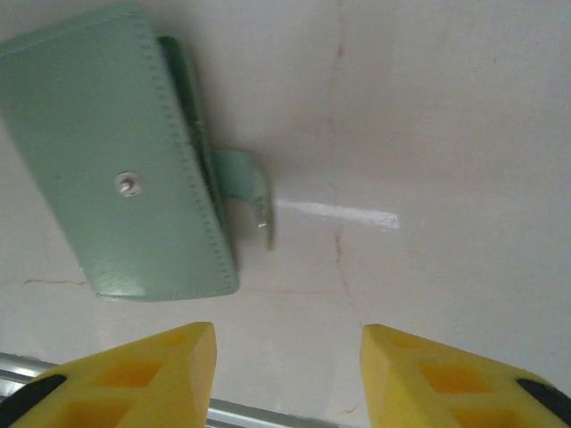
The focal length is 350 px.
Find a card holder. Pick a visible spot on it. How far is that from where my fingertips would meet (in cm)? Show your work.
Where the fingertips would meet: at (288, 339), depth ≈ 9.4 cm
Card holder: at (125, 205), depth ≈ 12.7 cm
Forward = object depth - fingertip depth = 12.7 - 9.4 = 3.3 cm
Right of the fingertips ≈ -5.9 cm
Down from the fingertips ≈ -3.7 cm
Distance = √(forward² + right² + down²) = √(3.3² + (-5.9)² + (-3.7)²) = 7.7 cm
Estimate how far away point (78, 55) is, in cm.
10.7
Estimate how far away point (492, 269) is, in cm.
14.0
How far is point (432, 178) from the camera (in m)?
0.13
